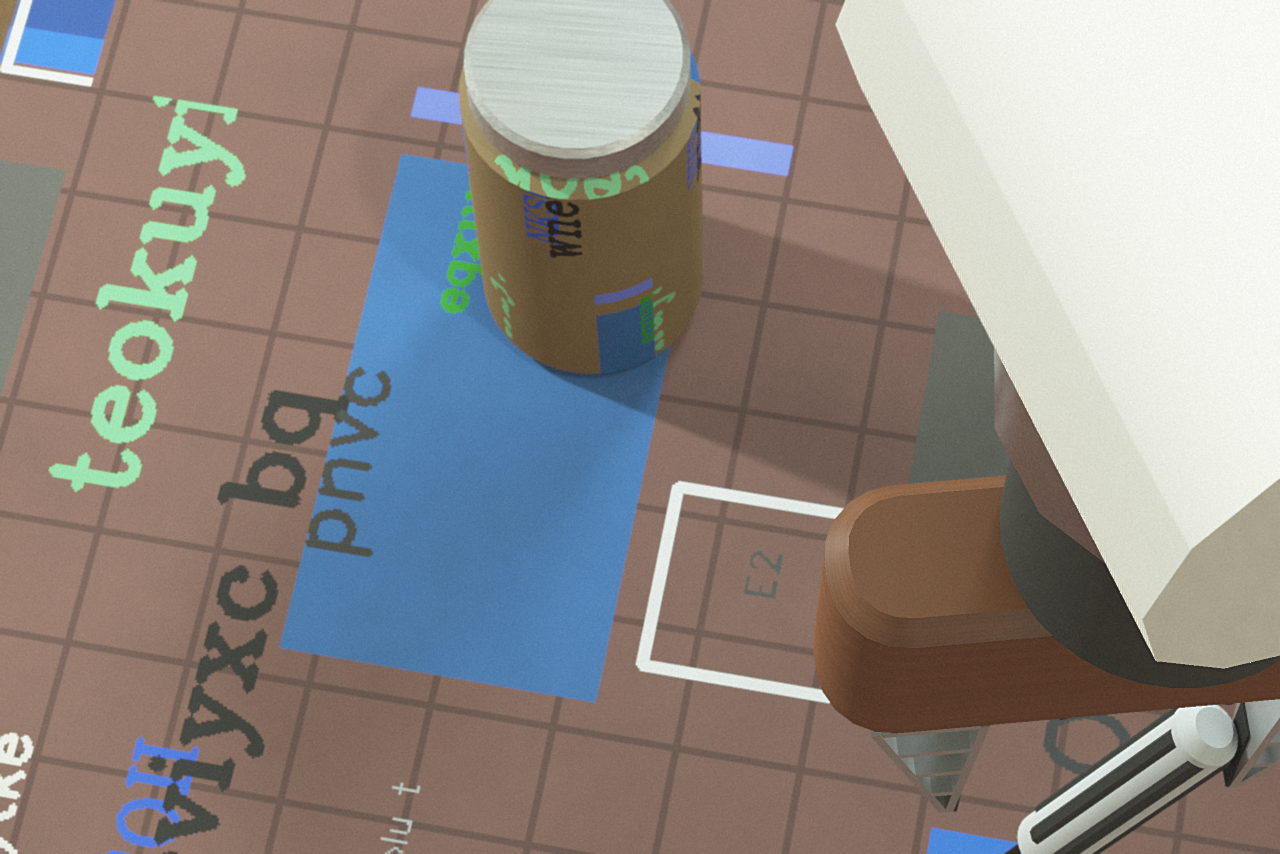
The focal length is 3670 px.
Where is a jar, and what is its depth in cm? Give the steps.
Position in the image: (585, 176)
Edge pixels: (470, 188), (701, 184)
Span in the image = √((701 − 470)² + (188 − 184)²) = 231 px
Real span ≈ 6.4 cm
Depth = focal length × real span / span in the image = 3670 × 6.4 / 231 = 101.7 cm
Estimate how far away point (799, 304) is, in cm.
108.7
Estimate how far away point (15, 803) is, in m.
1.028
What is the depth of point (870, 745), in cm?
102.9
